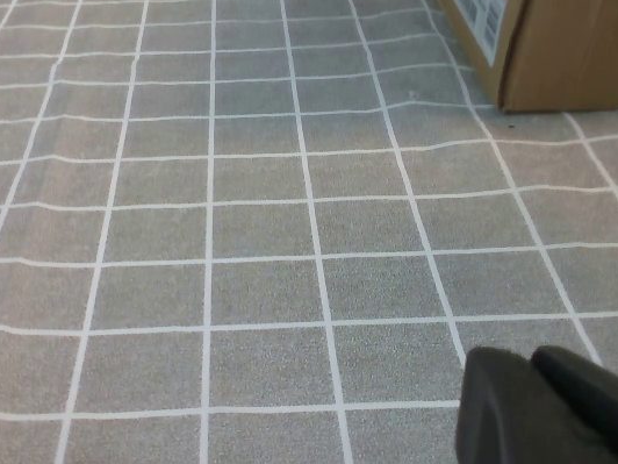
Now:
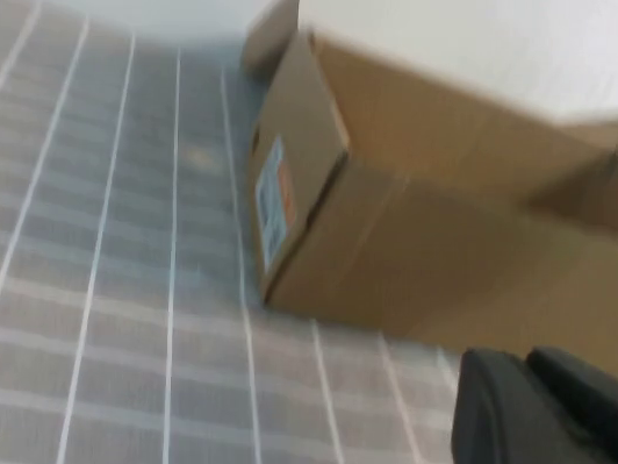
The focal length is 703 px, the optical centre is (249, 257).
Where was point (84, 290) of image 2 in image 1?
[295, 147]
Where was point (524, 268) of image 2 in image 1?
out of view
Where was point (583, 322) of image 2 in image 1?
out of view
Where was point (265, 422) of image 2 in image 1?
[543, 231]
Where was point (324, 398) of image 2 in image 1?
[608, 191]
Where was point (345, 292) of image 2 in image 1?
[601, 63]
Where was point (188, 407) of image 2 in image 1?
[447, 235]
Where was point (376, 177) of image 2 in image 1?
out of view
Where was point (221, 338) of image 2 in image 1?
[461, 158]
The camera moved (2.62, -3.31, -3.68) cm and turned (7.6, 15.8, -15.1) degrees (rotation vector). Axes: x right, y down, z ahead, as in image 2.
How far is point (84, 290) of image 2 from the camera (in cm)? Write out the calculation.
Same point in image 1: (295, 147)
Lens distortion: small
Corrected for the turn = (295, 147) rotated by (-7.6, -15.8, 15.1) degrees = (117, 230)
Shift in y = 230 - 290 = -60 px
Pixels from centre = 230 - 257 = -27 px
Depth = (focal length × move down - pixels from centre × move ahead) / shift = (703 × (-3.31) - (-27) × (-3.68)) / (-60) = (-2326.93 - 99.36) / (-60) = -2426.29 / (-60) = 40.4 cm
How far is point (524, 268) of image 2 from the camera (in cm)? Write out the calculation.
Same point in image 1: out of view, so can't triangulate
Estimated depth ≈ 43.1 cm
